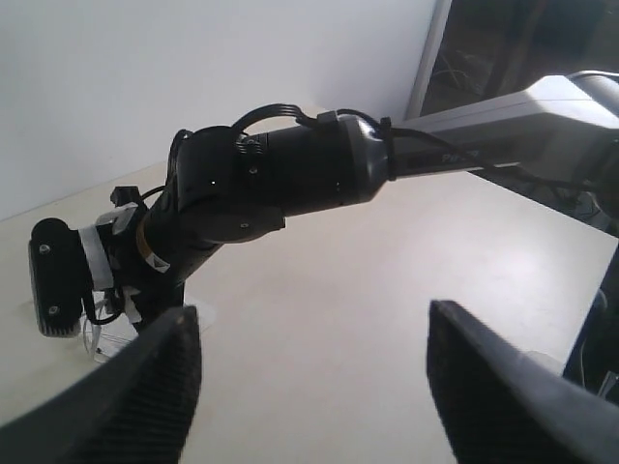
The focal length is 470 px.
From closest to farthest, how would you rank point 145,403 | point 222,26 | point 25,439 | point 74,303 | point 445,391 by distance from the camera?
point 25,439, point 145,403, point 445,391, point 74,303, point 222,26

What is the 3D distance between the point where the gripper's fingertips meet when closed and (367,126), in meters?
0.229

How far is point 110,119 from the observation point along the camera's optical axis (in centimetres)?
75.3

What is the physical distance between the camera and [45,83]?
0.648m

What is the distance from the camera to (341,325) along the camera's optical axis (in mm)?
608

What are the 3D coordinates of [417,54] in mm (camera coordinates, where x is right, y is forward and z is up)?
(352, 1542, 502)

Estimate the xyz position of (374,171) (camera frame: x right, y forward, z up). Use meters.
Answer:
(0.045, 0.320, 0.026)

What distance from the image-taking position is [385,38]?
1.325m

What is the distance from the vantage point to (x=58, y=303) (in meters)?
0.359

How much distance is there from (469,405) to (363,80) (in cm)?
131.7

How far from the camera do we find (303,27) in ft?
3.356

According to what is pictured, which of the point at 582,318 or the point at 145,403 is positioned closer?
the point at 145,403

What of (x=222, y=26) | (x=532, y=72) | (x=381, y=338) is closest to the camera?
(x=381, y=338)

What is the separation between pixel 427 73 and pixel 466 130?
1381mm

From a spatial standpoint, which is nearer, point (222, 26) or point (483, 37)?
point (222, 26)

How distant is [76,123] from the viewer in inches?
28.02

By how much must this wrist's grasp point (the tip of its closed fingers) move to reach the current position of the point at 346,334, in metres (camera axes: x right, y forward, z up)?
(0.047, 0.476, -0.124)

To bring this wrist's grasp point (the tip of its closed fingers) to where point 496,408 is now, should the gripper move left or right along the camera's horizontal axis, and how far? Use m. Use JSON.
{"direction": "right", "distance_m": 0.030}

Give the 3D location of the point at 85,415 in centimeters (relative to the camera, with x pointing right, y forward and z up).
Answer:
(-3.3, 7.1, -3.0)

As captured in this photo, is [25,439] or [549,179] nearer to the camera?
[25,439]

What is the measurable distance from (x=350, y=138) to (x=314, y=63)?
85.7 centimetres

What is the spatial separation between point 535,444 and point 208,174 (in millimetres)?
273

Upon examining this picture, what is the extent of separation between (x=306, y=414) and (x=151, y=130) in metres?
0.548

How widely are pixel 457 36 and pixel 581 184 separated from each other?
2911 millimetres

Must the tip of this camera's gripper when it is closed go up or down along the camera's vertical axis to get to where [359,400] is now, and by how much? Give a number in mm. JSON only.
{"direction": "down", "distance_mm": 176}

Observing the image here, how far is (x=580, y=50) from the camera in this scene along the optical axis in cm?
243.6

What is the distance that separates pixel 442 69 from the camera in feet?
10.037
